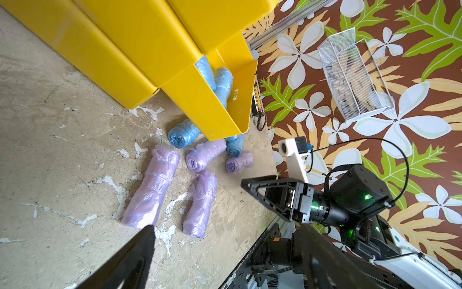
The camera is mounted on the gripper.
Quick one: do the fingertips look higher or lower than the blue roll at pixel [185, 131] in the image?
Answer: Lower
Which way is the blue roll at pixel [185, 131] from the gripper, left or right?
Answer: Left
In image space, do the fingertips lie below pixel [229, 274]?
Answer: No
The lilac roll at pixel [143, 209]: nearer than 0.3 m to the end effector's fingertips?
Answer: Yes
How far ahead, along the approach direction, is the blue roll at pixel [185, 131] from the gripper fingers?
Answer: 0.186 m
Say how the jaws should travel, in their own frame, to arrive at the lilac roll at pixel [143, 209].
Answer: Left by 0.104 m, down by 0.068 m and forward by 0.078 m
